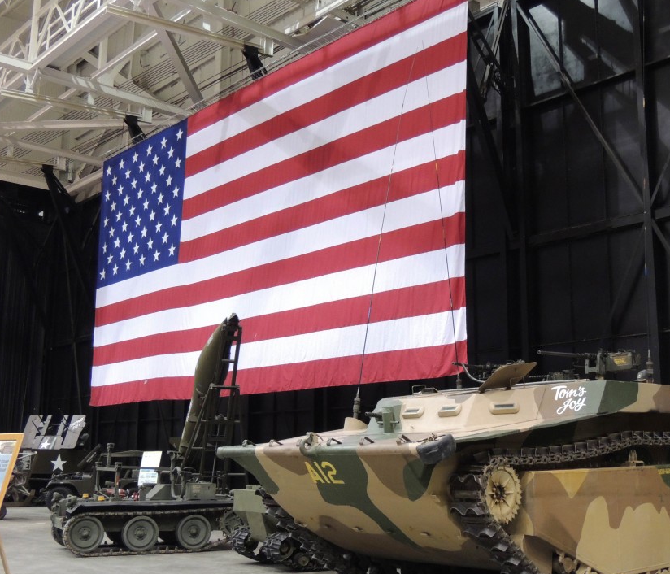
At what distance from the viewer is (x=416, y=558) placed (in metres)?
6.78

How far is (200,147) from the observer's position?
16.1m

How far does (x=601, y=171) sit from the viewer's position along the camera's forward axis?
13.0 metres

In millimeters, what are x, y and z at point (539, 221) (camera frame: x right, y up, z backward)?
(3297, 1055, -13928)

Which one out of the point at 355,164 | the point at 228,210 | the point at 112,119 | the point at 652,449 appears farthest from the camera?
the point at 112,119

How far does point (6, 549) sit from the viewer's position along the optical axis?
463 inches

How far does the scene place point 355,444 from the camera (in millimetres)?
6187

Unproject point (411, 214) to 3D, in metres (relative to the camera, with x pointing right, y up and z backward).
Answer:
(1.02, 0.97, -11.60)

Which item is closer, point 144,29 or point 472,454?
point 472,454

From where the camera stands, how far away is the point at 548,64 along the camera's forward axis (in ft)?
46.0

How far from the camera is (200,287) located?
594 inches

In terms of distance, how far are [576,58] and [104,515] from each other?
9696 mm

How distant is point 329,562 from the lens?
7483 millimetres

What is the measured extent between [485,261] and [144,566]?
7578mm

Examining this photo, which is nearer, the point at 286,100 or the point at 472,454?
the point at 472,454

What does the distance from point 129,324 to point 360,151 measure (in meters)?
6.54

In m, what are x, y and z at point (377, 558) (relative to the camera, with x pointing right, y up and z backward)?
(0.38, -2.39, -7.57)

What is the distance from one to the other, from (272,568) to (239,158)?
7.51 meters

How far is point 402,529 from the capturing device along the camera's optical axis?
6217 mm

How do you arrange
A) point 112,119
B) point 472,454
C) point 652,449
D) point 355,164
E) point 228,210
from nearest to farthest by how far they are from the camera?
point 472,454 < point 652,449 < point 355,164 < point 228,210 < point 112,119

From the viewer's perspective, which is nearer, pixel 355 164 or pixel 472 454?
pixel 472 454

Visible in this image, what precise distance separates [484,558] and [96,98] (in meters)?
17.8

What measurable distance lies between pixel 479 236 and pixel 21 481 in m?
11.9
